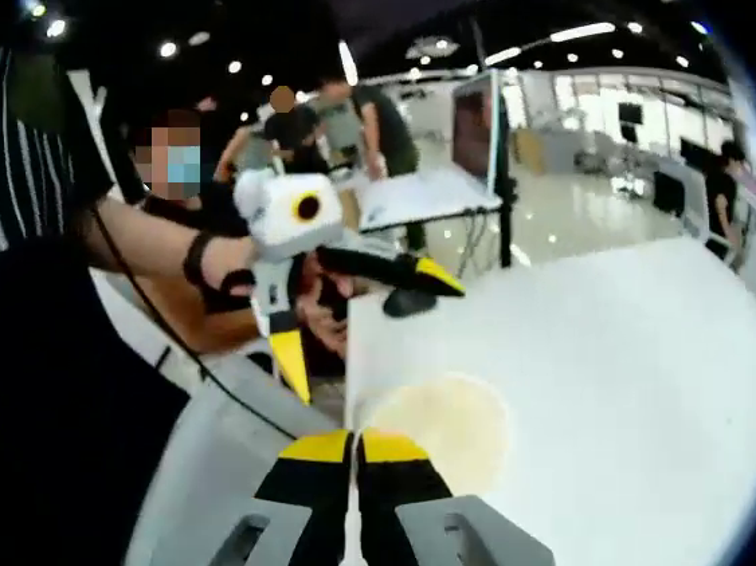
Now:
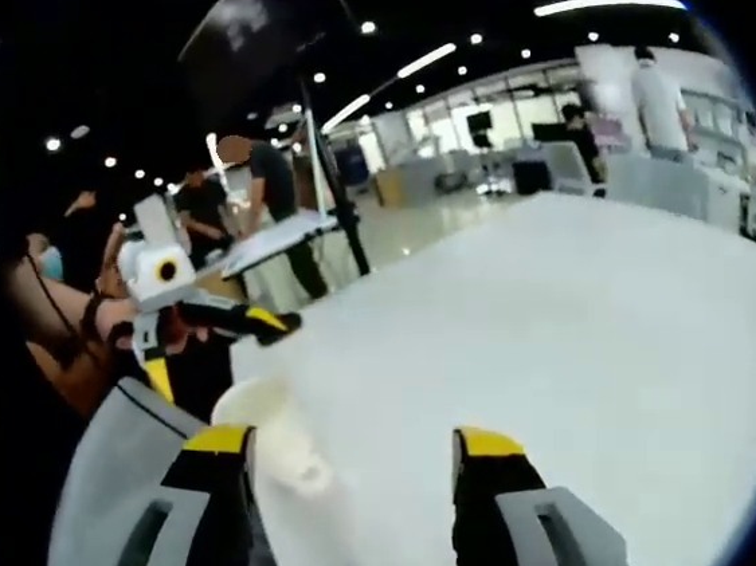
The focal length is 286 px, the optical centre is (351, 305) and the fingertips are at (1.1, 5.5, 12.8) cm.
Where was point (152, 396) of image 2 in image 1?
[262, 384]
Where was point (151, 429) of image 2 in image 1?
[251, 429]
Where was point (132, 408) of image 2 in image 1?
[231, 405]
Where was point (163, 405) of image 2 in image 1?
[274, 398]
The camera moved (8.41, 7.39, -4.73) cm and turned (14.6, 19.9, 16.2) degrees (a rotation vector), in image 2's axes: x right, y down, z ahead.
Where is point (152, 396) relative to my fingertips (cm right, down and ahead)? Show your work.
Same point in image 1: (262, 384)
Lens distortion: too large to triangulate
Estimated depth ≈ 24.4 cm
Right of the camera ≈ -21.8 cm
Down from the camera ≈ 9.9 cm
From the fingertips = (right, down, depth) - fingertips = (-21.8, 9.9, 24.4) - (1.1, 5.5, 12.8) = (-22.9, 4.4, 11.6) cm
Between the fingers? no
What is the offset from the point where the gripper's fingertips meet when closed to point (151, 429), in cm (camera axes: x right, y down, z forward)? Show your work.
Same point in image 1: (251, 429)
Lens distortion: too large to triangulate
Estimated depth ≈ 21.3 cm
Right of the camera ≈ -20.1 cm
Down from the camera ≈ 12.5 cm
From the fingertips = (right, down, depth) - fingertips = (-20.1, 12.5, 21.3) - (1.1, 5.5, 12.8) = (-21.2, 7.0, 8.5) cm
Between the fingers? no
